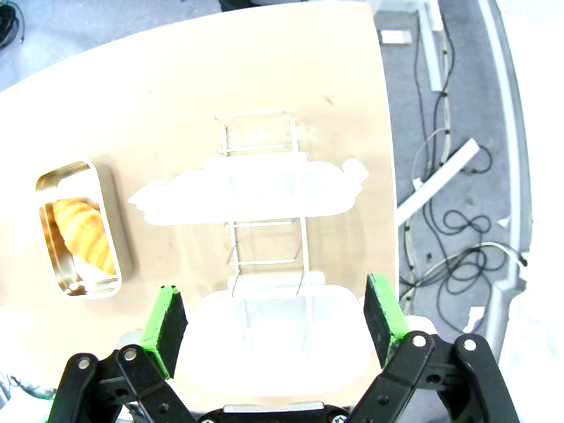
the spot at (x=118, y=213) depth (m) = 0.413
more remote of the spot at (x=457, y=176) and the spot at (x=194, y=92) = spot at (x=457, y=176)
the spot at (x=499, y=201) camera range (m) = 1.258
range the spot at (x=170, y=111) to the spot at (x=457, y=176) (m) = 1.255
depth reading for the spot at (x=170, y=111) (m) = 0.388
